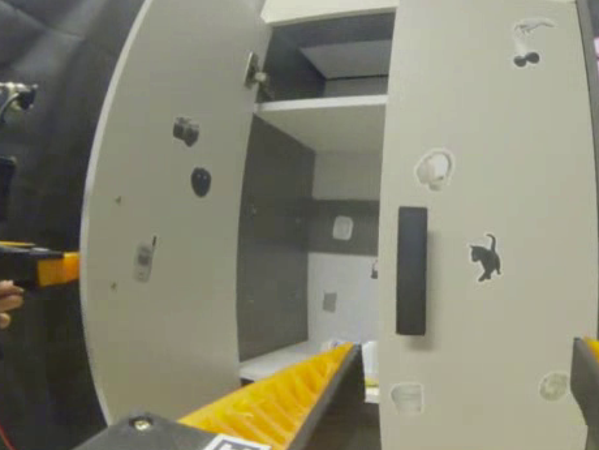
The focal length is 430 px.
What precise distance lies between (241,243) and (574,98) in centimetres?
53.9

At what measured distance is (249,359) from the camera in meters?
0.67

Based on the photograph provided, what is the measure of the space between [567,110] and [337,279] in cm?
57.7

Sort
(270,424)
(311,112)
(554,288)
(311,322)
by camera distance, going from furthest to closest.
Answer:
(311,322) > (311,112) > (554,288) > (270,424)

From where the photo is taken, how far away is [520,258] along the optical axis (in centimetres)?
43.0

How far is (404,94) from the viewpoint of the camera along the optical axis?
1.577ft

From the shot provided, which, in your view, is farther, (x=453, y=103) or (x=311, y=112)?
(x=311, y=112)

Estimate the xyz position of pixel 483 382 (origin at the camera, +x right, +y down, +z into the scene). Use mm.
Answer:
(202, 225, 440)

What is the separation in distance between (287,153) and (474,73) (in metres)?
0.40

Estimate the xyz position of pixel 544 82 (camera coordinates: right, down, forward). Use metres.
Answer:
(0.302, -0.206, 0.432)

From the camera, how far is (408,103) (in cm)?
48.1

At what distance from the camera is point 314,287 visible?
876 mm

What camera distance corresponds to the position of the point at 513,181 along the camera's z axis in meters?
0.44

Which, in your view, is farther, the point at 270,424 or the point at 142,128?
the point at 142,128

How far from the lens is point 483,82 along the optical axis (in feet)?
1.51

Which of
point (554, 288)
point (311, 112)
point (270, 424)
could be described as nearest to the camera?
point (270, 424)

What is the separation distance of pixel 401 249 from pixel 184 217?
0.27 meters

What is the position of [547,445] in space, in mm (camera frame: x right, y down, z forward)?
(267, 331, 392)

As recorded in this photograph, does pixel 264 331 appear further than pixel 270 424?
Yes

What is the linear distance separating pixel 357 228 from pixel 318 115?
289mm

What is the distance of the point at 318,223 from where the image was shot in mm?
887

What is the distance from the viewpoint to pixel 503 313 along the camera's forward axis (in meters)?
0.43

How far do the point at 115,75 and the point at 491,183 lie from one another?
459 millimetres
